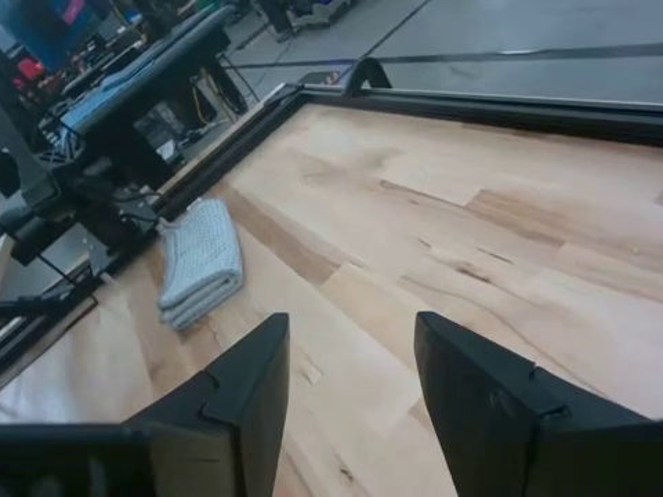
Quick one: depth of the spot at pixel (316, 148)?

60.1 centimetres

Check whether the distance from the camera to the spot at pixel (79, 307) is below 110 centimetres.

Yep

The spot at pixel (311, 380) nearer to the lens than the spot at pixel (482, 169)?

Yep

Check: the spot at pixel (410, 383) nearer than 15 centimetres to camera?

Nope

